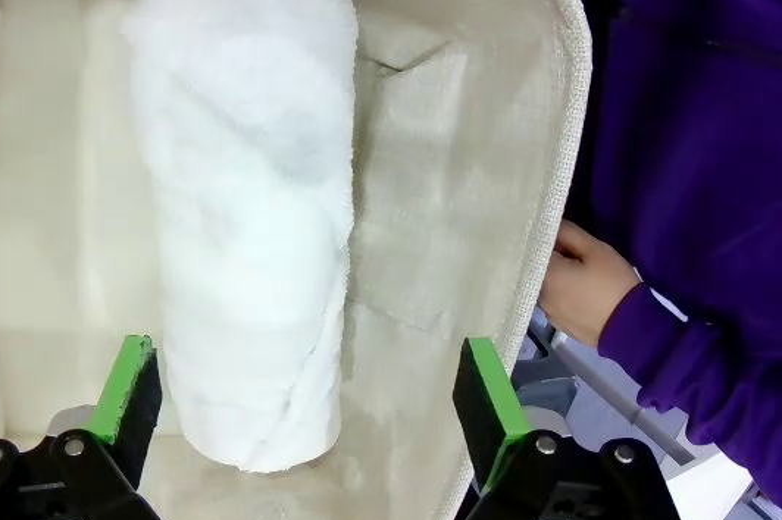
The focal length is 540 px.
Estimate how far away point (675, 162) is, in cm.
32.1
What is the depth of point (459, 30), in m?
0.199
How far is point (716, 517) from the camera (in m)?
0.934
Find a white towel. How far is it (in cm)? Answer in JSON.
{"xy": [243, 196], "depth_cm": 18.2}
